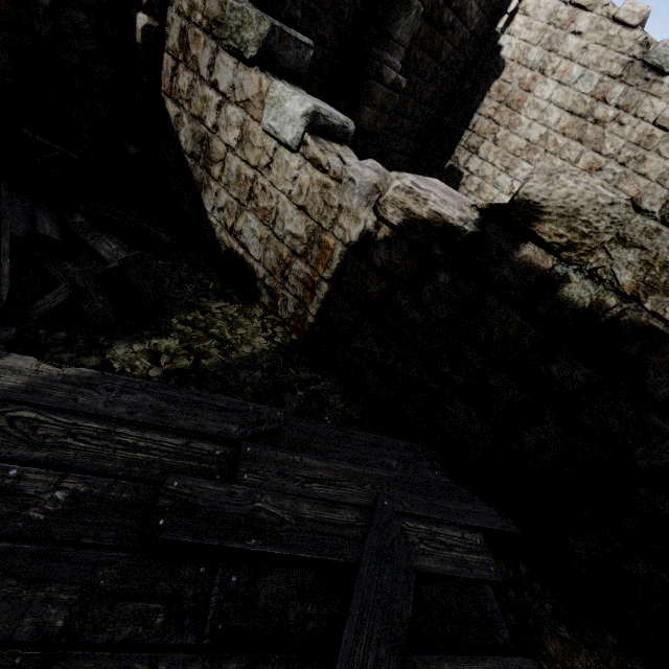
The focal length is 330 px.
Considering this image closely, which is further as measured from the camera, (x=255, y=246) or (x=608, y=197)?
(x=255, y=246)

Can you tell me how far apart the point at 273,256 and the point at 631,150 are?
10175mm

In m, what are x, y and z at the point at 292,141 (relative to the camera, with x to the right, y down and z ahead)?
(-0.45, -2.07, 3.59)

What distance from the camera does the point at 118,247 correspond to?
3631 mm

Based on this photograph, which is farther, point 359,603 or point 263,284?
point 263,284

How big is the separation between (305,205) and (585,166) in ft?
31.4

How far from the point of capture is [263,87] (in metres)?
3.72

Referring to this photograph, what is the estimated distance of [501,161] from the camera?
34.0 feet

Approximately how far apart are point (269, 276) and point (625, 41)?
36.1 ft

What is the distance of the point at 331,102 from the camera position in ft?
25.0

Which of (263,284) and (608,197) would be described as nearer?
(608,197)

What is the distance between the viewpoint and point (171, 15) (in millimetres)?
4402

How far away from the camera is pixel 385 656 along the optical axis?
5.97 ft

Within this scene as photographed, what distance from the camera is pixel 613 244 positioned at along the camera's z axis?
88.9 inches

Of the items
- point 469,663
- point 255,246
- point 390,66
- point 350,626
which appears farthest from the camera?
point 390,66

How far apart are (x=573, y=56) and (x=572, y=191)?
33.8 feet

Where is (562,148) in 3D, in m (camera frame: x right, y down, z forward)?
(6.41, -5.21, 9.39)

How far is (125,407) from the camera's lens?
243 cm

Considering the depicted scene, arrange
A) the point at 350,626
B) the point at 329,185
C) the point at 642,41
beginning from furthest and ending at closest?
the point at 642,41
the point at 329,185
the point at 350,626

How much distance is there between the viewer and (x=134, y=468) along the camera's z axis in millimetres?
2158

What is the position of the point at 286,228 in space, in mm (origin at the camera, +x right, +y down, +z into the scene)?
(-565, -1261, 3977)

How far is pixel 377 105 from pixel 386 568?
8579 mm

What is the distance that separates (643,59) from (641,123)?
4.67 feet
